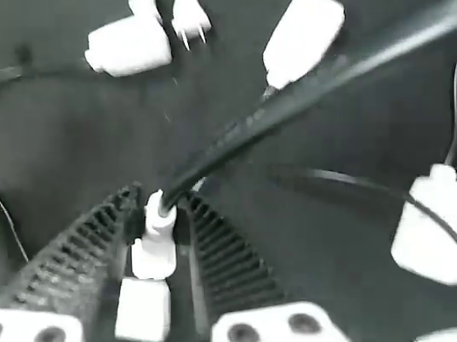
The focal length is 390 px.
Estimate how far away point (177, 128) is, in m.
0.28
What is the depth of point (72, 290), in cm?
8.5
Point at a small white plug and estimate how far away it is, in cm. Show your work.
Location: (191, 22)
Endpoints: (174, 18), (199, 3)
Size in pixels = sqrt((199 - 174)^2 + (18 - 3)^2) = 29 px
Actual size ≈ 2.0 cm
Distance from the camera = focal length * actual size / size in pixels = 390 * 2.0 / 29 = 26.9 cm
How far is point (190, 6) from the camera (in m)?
0.27
